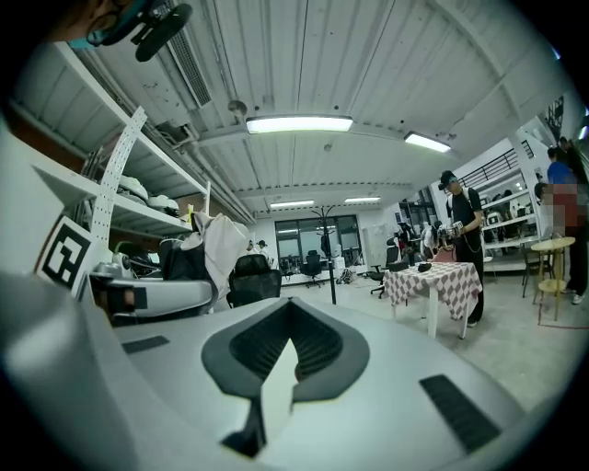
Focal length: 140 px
- Which one is farther, camera-wise: pixel (x=245, y=219) or pixel (x=396, y=147)?
- Pixel (x=245, y=219)
- Find the distance between pixel (x=306, y=284) and the camera. Round it. Write numbers in words.
- Four hundred sixty-five centimetres
- Am I right that pixel (x=407, y=157) is closer to the camera than pixel (x=306, y=289), or not?
- Yes
- Camera-to-pixel (x=400, y=191) range? Round it. Write numbers in words.
- Three hundred ninety-three centimetres
- Distance of pixel (x=305, y=123) from the lens? Round it. Write numbers in words.
- One hundred thirty-two centimetres
